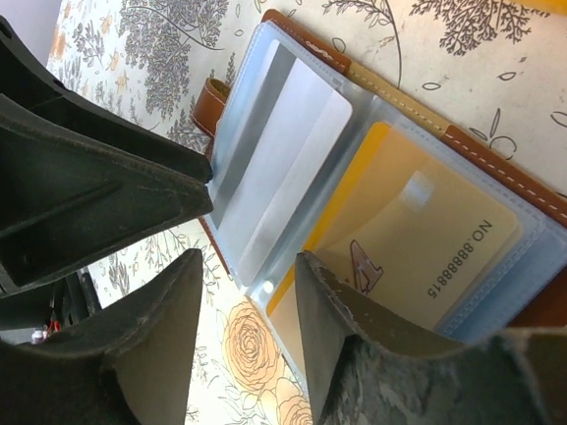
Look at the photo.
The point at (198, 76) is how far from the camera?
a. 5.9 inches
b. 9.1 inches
b
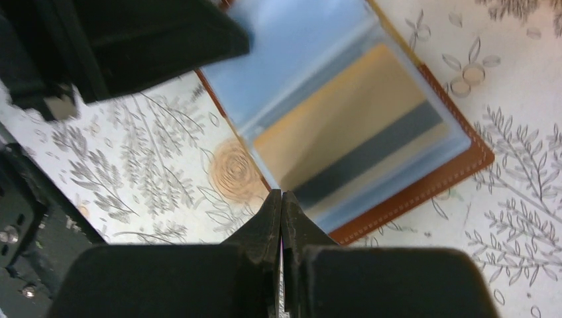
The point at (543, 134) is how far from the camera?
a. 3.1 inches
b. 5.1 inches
b
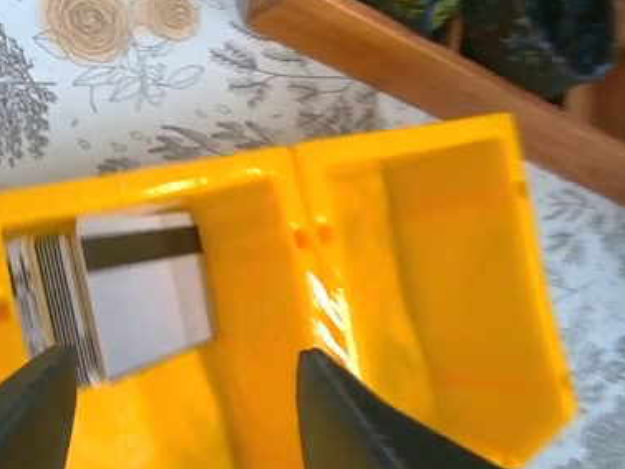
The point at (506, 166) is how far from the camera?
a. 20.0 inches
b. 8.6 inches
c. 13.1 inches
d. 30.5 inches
c
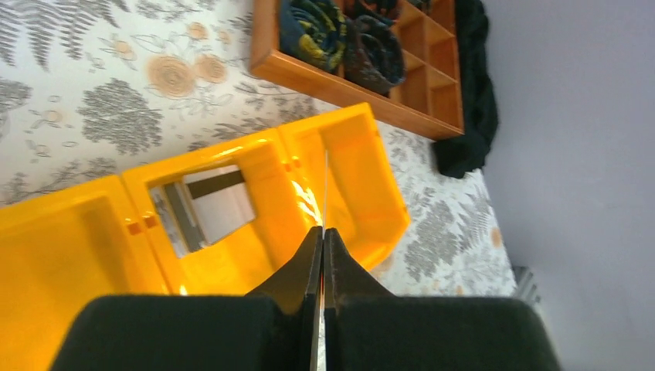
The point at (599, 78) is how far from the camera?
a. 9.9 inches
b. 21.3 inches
b
